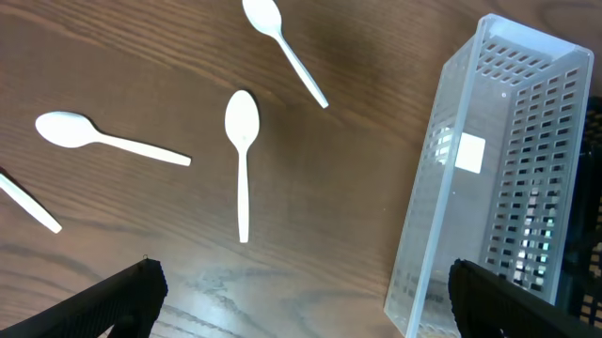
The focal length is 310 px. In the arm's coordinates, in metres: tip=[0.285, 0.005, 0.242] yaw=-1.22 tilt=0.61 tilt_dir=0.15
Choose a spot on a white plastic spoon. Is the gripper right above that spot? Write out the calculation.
White plastic spoon: pixel (22, 197)
Where the gripper would land: (271, 229)
Gap right in the picture: about -0.259 m
Gap up in the picture: about 0.032 m
Picture right, in the arm's axes = (cos(yaw), sin(yaw)) = (cos(-1.22), sin(-1.22)) = (0.344, -0.939)
Picture up, in the arm's axes = (-sin(yaw), cos(yaw)) = (0.939, 0.344)
Move = gap right * picture right + gap up * picture up = -0.259 * (0.344, -0.939) + 0.032 * (0.939, 0.344) = (-0.059, 0.254) m
Goal = tip + move = (0.285, 0.005) + (-0.059, 0.254) = (0.226, 0.259) m
Length of the move = sqrt((-0.059)^2 + 0.254^2) = 0.261 m
Lined up (within 0.02 m)? 0.261 >= 0.02, so no
